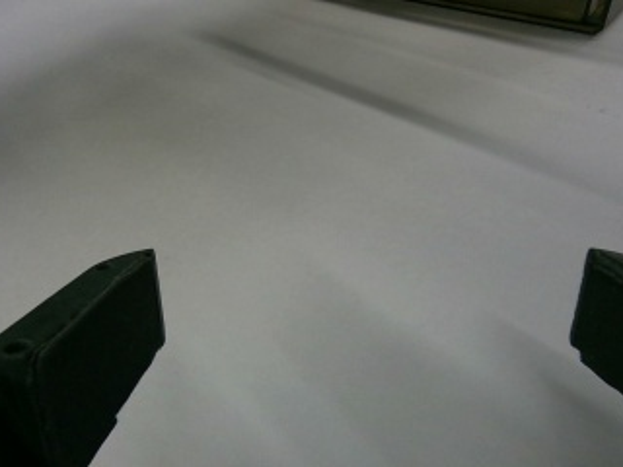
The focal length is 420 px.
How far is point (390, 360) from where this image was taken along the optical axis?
121 mm

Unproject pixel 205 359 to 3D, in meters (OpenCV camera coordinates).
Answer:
(-0.034, 0.040, 0.137)

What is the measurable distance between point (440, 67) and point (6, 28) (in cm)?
42.0

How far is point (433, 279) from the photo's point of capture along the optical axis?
5.23 inches

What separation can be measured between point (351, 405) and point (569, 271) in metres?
0.075

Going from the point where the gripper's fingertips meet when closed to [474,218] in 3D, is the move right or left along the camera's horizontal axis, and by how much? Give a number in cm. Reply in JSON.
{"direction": "right", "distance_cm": 4.3}

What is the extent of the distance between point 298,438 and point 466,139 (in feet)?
0.411

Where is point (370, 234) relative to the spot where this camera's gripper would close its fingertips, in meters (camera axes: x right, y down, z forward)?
(0.008, -0.006, 0.038)

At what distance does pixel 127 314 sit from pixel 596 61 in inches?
8.02

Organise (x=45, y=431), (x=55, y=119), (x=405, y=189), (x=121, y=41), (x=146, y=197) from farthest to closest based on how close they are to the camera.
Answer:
(x=121, y=41), (x=55, y=119), (x=146, y=197), (x=405, y=189), (x=45, y=431)

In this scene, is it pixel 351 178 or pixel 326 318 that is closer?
pixel 326 318

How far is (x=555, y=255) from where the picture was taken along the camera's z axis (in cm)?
12.7

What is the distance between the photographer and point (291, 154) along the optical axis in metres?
0.188

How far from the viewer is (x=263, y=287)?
148 mm

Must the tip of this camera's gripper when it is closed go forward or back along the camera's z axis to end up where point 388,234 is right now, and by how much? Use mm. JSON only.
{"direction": "forward", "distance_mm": 36}

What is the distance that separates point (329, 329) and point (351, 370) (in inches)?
0.59

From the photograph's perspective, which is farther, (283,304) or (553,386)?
(283,304)

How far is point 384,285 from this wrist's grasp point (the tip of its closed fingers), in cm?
2.8

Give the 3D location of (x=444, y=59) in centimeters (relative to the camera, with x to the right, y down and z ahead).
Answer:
(6.5, -8.5, 20.2)

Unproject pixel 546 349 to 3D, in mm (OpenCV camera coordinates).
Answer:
(63, 31, 111)

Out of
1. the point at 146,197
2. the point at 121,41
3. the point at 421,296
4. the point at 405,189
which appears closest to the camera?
the point at 421,296

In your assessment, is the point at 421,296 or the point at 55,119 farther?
the point at 55,119

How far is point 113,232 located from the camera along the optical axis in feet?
0.611

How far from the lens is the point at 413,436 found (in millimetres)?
107

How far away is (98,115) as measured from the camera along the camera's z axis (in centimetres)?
25.4

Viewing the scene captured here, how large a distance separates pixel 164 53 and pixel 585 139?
0.253 meters

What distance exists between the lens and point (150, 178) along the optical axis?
20.4cm
